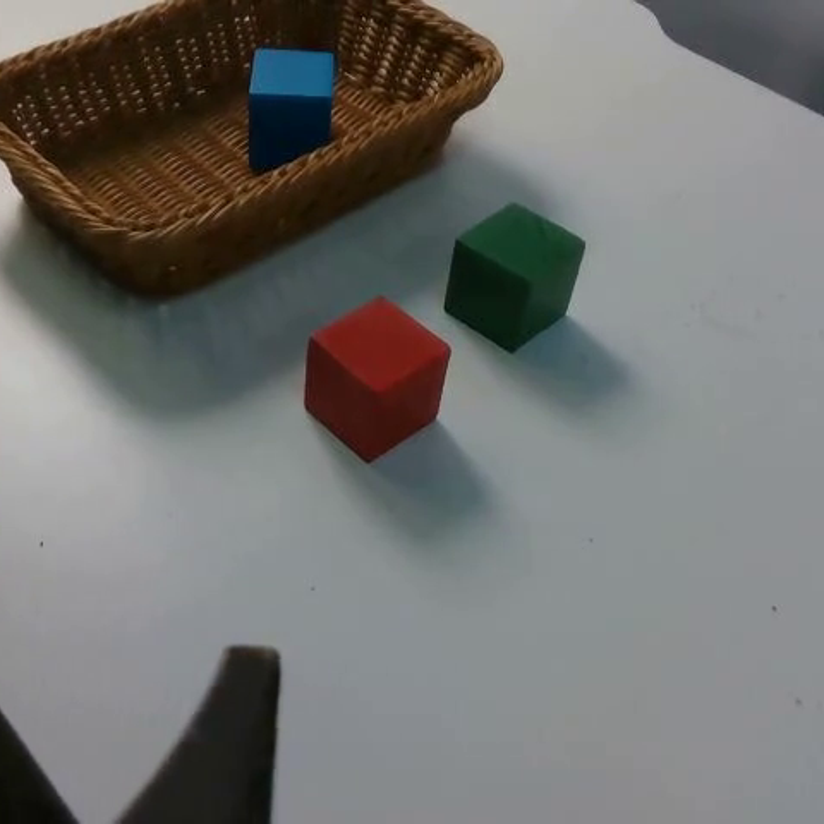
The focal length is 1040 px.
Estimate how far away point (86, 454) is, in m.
0.509
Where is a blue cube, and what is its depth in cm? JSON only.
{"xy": [292, 103], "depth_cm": 61.8}
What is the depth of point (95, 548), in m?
0.472
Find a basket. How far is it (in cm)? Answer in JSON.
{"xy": [124, 225], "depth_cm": 52.7}
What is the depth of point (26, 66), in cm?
62.7
